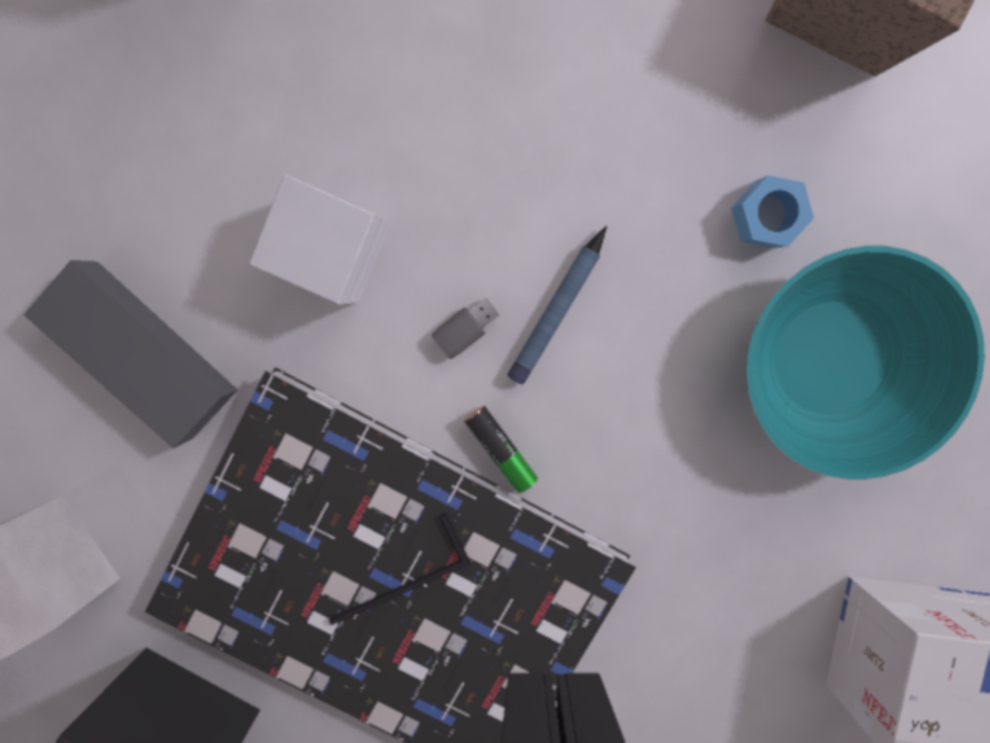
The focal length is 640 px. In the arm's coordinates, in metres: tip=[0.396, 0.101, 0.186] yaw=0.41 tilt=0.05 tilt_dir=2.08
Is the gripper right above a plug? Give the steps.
Plug: pixel (464, 328)
Where the gripper would land: (517, 423)
Offset right in the picture ≈ -0.028 m
Offset up in the picture ≈ 0.053 m
Picture right, in the arm's axes = (cos(yaw), sin(yaw)) = (cos(0.41), sin(0.41)) = (0.917, 0.399)
Picture up, in the arm's axes = (-sin(yaw), cos(yaw)) = (-0.399, 0.917)
Move = offset right × picture right + offset up × picture up = -0.028 × (0.917, 0.399) + 0.053 × (-0.399, 0.917) = (-0.047, 0.037) m
Goal = tip + move = (0.396, 0.101) + (-0.047, 0.037) = (0.349, 0.138) m
Distance to move = √((-0.047)² + 0.037²) = 0.060 m
Lined up (within 0.02 m)? 0.060 ≥ 0.02, so no
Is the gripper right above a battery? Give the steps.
Battery: pixel (501, 449)
Where the gripper would land: (517, 423)
Offset right in the picture ≈ -0.009 m
Offset up in the picture ≈ -0.011 m
Picture right, in the arm's axes = (cos(yaw), sin(yaw)) = (cos(0.41), sin(0.41)) = (0.917, 0.399)
Picture up, in the arm's axes = (-sin(yaw), cos(yaw)) = (-0.399, 0.917)
Move = offset right × picture right + offset up × picture up = -0.009 × (0.917, 0.399) + (-0.011) × (-0.399, 0.917) = (-0.004, -0.014) m
Goal = tip + move = (0.396, 0.101) + (-0.004, -0.014) = (0.392, 0.087) m
Distance to move = √((-0.004)² + (-0.014)²) = 0.015 m
Lined up (within 0.02 m)? 0.015 < 0.02, so yes
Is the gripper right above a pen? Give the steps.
Pen: pixel (557, 308)
Where the gripper would land: (517, 423)
Offset right in the picture ≈ 0.020 m
Offset up in the picture ≈ 0.063 m
Picture right, in the arm's axes = (cos(yaw), sin(yaw)) = (cos(0.41), sin(0.41)) = (0.917, 0.399)
Picture up, in the arm's axes = (-sin(yaw), cos(yaw)) = (-0.399, 0.917)
Move = offset right × picture right + offset up × picture up = 0.020 × (0.917, 0.399) + 0.063 × (-0.399, 0.917) = (-0.007, 0.066) m
Goal = tip + move = (0.396, 0.101) + (-0.007, 0.066) = (0.389, 0.167) m
Distance to move = √((-0.007)² + 0.066²) = 0.066 m
Lined up (within 0.02 m)? 0.066 ≥ 0.02, so no
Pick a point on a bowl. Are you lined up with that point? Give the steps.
Bowl: pixel (865, 362)
Where the gripper would land: (517, 423)
Offset right in the picture ≈ 0.187 m
Offset up in the picture ≈ 0.033 m
Picture right, in the arm's axes = (cos(yaw), sin(yaw)) = (cos(0.41), sin(0.41)) = (0.917, 0.399)
Picture up, in the arm's axes = (-sin(yaw), cos(yaw)) = (-0.399, 0.917)
Move = offset right × picture right + offset up × picture up = 0.187 × (0.917, 0.399) + 0.033 × (-0.399, 0.917) = (0.158, 0.105) m
Goal = tip + move = (0.396, 0.101) + (0.158, 0.105) = (0.554, 0.206) m
Distance to move = √(0.158² + 0.105²) = 0.190 m
Lined up (within 0.02 m)? 0.190 ≥ 0.02, so no
